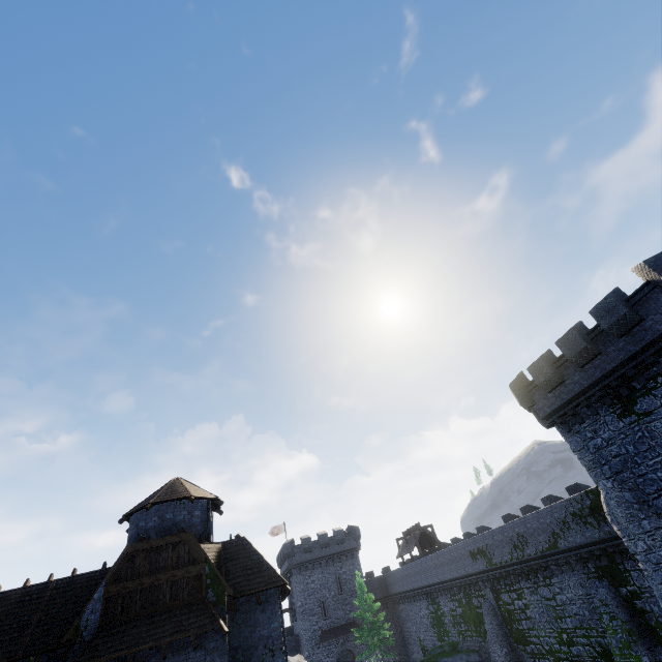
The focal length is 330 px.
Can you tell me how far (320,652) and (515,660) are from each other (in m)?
25.5

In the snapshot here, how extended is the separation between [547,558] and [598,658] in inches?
219

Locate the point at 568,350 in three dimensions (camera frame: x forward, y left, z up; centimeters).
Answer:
(1822, -1307, -105)

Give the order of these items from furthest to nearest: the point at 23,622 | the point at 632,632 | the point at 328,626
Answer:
the point at 328,626
the point at 632,632
the point at 23,622

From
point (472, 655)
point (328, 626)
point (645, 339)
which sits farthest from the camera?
point (328, 626)

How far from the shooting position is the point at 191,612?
1552 centimetres

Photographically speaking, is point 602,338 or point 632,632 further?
point 632,632

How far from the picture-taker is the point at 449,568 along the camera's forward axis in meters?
34.8

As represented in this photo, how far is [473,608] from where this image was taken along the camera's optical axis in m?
32.4

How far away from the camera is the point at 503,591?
94.1 feet

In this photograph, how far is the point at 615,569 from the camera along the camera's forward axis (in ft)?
66.2

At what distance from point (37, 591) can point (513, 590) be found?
33.5 metres

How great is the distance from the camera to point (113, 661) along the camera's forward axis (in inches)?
559

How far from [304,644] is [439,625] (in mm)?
17211

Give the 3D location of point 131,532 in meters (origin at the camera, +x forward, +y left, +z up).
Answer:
(20.78, 12.50, -12.63)

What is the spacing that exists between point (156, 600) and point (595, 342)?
25.4m

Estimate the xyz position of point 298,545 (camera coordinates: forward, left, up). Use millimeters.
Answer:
(48250, 4750, -31287)

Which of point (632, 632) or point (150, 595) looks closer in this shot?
point (150, 595)

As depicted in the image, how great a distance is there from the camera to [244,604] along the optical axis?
1858cm

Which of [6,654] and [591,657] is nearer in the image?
[6,654]

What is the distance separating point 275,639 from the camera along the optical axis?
58.7ft

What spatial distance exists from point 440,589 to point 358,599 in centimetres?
964

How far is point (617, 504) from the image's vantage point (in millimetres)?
16812
